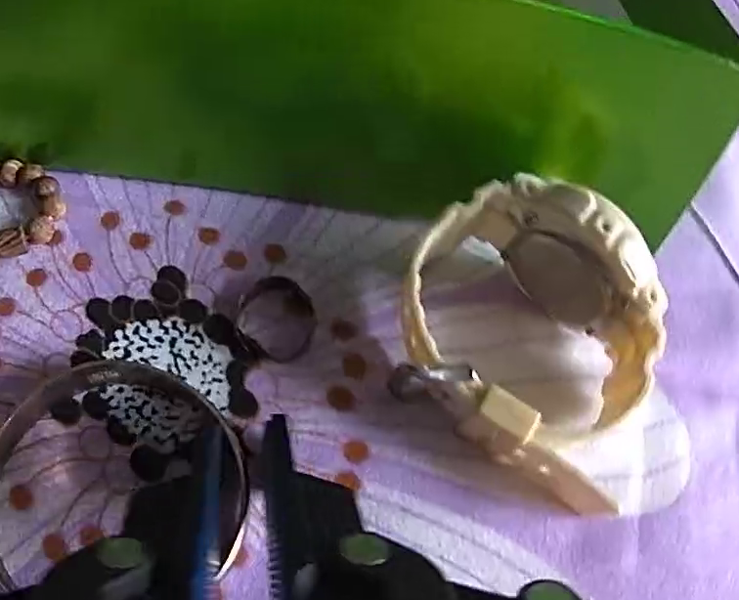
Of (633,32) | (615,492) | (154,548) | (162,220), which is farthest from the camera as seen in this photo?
(162,220)

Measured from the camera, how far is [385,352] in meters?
0.15

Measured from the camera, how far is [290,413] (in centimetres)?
13.5

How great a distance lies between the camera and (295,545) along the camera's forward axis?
0.08 meters

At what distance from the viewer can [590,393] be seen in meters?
0.15

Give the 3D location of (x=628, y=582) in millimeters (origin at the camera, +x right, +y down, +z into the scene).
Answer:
(65, 66, 124)

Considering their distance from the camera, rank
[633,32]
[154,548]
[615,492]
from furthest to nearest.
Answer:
[615,492] → [633,32] → [154,548]

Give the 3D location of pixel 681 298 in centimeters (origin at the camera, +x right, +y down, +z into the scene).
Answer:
(10.1, 0.0, 17.5)

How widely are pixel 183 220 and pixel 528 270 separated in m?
0.09

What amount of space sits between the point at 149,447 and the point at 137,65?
0.09m

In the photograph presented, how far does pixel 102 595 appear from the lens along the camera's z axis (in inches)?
2.48

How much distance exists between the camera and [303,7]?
0.12m

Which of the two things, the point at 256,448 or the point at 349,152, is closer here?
the point at 256,448

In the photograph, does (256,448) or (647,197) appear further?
(647,197)

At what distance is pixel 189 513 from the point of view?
0.286 ft

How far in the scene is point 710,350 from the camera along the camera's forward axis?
0.17 m

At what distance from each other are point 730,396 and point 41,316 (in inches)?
7.74

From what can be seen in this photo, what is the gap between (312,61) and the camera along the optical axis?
12.7 cm

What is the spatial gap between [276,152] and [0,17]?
8.0 cm

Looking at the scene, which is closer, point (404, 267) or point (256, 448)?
point (256, 448)

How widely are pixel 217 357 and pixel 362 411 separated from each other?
3.7cm

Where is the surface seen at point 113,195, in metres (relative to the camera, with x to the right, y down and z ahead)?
(-0.073, -0.030, 0.160)

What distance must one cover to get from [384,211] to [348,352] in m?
0.04
